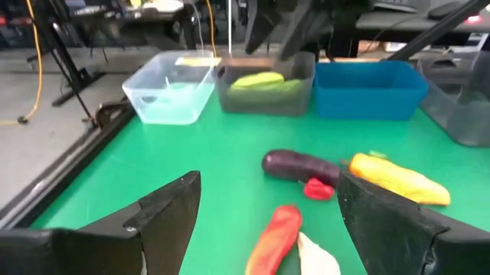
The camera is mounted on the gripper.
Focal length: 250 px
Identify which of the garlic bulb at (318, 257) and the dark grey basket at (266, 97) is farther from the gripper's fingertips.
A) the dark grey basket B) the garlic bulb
A) the dark grey basket
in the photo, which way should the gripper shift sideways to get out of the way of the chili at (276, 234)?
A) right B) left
B) left
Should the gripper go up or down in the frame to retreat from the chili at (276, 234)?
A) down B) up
B) up
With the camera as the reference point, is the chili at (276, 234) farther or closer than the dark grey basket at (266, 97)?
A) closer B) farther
A) closer
